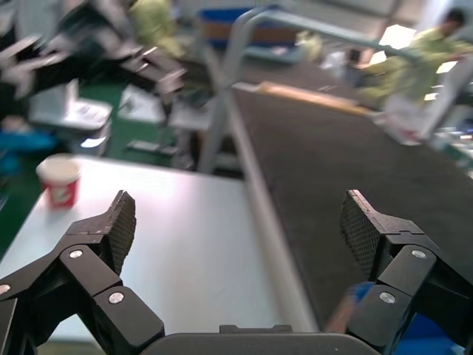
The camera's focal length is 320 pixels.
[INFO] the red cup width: 9.4 centimetres
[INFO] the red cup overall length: 14.0 centimetres
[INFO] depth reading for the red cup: 75.2 centimetres
